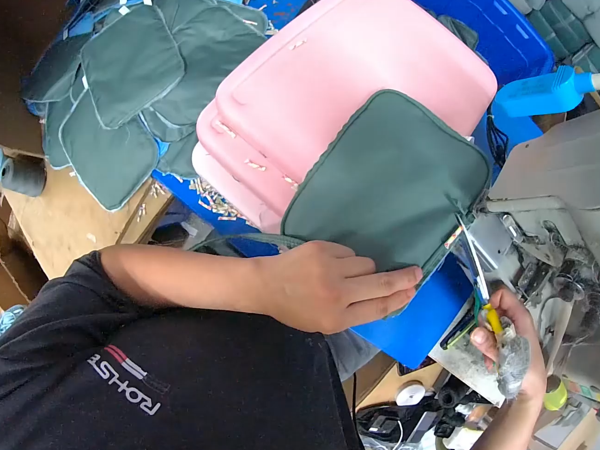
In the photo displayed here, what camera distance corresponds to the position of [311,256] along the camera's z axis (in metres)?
0.225

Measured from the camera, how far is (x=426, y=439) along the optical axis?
0.684 metres

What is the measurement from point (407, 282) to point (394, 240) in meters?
0.048

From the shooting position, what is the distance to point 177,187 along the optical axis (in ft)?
1.400

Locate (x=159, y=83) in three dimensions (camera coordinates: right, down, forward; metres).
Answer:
(-0.220, -0.217, 0.363)

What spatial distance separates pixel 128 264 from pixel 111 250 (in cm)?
3.7

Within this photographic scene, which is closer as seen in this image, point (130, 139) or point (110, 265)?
point (110, 265)

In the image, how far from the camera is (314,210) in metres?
0.285

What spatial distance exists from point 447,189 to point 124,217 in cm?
49.7

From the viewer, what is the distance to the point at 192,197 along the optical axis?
424 millimetres

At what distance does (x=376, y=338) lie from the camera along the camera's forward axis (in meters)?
0.428

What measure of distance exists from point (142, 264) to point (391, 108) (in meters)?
0.315

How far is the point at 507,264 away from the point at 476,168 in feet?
0.407

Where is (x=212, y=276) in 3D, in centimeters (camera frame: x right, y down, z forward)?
(-8.4, 5.0, 26.2)

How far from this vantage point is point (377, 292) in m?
0.215

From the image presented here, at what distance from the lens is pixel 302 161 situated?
30.9 cm

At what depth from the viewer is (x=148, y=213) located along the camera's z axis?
45.9cm

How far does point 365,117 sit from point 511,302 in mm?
263

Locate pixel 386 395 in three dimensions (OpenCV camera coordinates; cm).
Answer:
(24.6, 49.9, 69.1)
